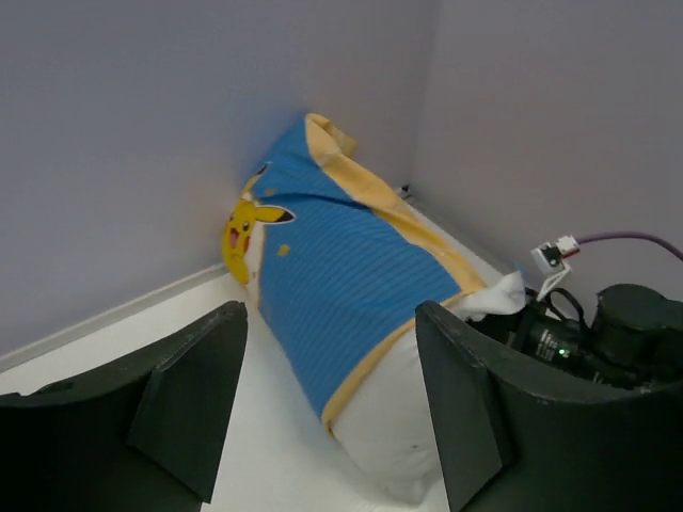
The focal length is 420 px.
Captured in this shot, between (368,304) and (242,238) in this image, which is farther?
(242,238)

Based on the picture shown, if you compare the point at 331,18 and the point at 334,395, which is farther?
the point at 331,18

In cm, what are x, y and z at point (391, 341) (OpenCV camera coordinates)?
(5.4, 9.3, 48.5)

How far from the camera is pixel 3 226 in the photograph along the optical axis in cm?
59.8

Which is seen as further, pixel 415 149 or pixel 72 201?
pixel 415 149

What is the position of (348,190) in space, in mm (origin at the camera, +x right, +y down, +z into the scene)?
(6, -109, 635)

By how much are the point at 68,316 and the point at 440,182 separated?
840 millimetres

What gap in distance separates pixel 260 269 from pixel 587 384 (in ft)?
2.037

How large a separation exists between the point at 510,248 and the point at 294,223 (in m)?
0.519

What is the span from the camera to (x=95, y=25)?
516 millimetres

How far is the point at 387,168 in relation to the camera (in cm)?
103.3

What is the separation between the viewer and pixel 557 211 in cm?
79.1

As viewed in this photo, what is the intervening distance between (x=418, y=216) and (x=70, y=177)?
0.720m

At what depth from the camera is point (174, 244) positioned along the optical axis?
31.39 inches

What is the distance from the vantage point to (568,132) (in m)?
0.717

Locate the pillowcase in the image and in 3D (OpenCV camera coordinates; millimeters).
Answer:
(332,277), at (-16, 21, 563)

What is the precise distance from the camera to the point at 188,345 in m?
0.100

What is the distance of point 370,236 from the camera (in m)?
0.578
